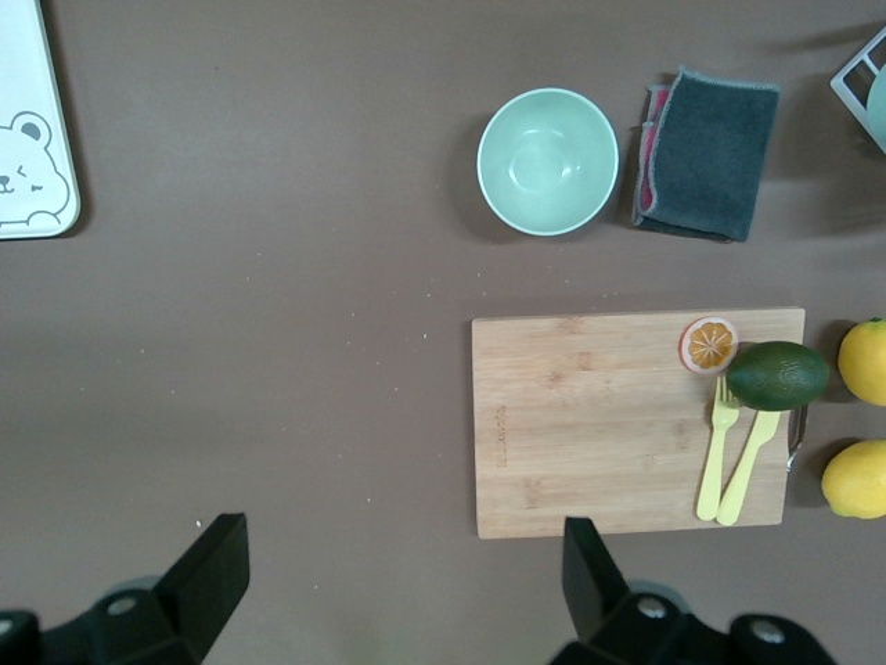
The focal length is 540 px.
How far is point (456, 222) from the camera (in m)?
0.52
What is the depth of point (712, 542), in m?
0.59
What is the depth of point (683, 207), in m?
0.48
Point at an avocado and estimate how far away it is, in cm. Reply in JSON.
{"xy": [777, 374], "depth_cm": 47.8}
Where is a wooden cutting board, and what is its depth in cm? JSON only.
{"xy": [597, 431], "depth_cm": 54.7}
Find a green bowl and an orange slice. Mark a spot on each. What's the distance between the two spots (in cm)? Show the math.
Green bowl: at (550, 160), depth: about 48.9 cm
Orange slice: at (712, 345), depth: about 52.4 cm
Difference in the image plane: about 23.8 cm
Depth difference = 52.4 - 48.9 = 3.5 cm
Total distance = sqrt(difference in the image plane^2 + depth difference^2) = sqrt(23.8^2 + 3.5^2) = 24.1 cm
